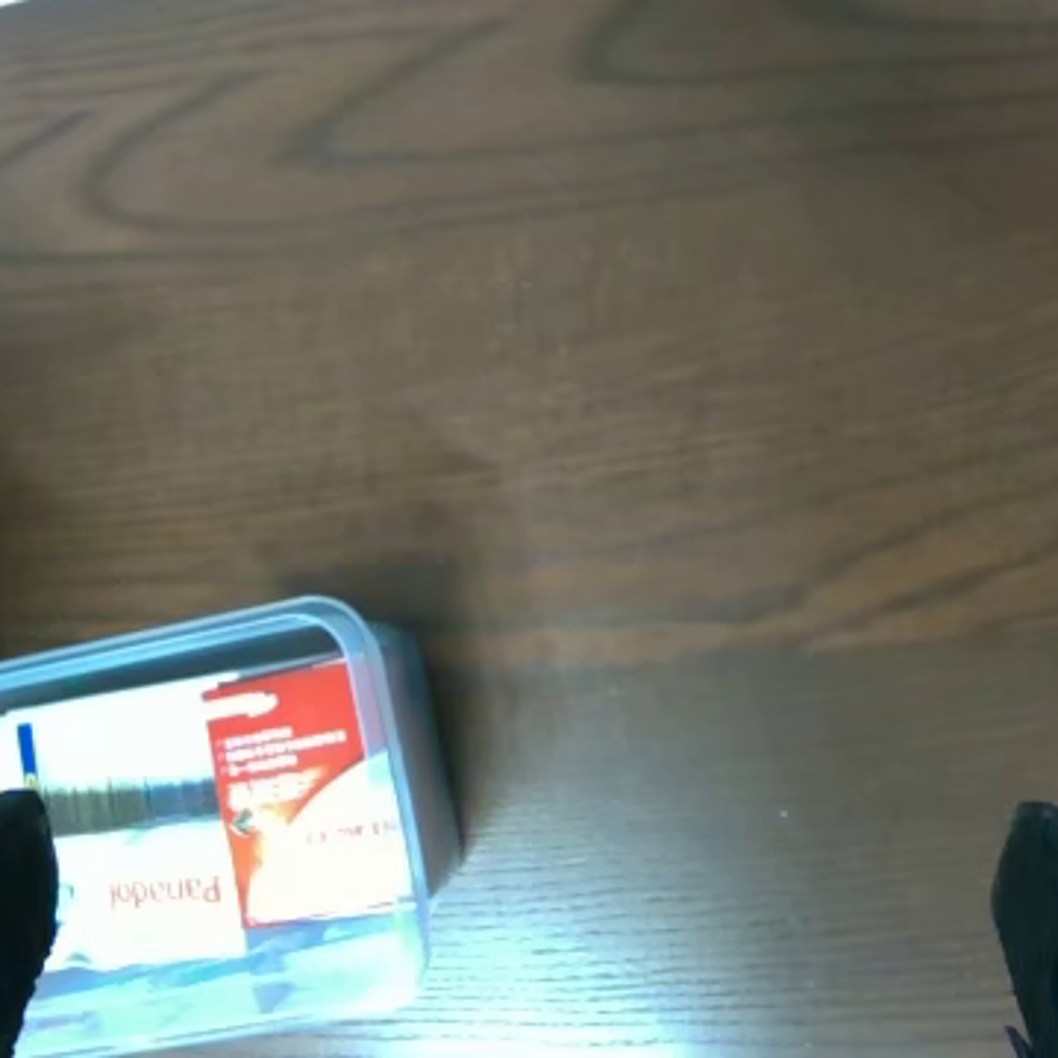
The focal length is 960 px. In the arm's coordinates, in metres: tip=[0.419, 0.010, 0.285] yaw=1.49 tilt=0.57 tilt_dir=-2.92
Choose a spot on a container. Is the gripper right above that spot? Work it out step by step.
Container: pixel (221, 747)
Going straight down, the gripper lands at: (664, 691)
Error right in the image ≈ -0.156 m
Error up in the image ≈ -0.020 m
Image right, in the arm's axes = (cos(yaw), sin(yaw)) = (cos(1.49), sin(1.49)) = (0.081, 0.997)
Image up, in the arm's axes = (-sin(yaw), cos(yaw)) = (-0.997, 0.081)
Move = error right · image right + error up · image up = -0.156 · (0.081, 0.997) + (-0.020) · (-0.997, 0.081) = (0.007, -0.157) m
New position = tip + move = (0.419, 0.010) + (0.007, -0.157) = (0.426, -0.147) m
Length of the move = √(0.007² + (-0.157)²) = 0.157 m
Lined up (within 0.02 m)? 0.157 ≥ 0.02, so no
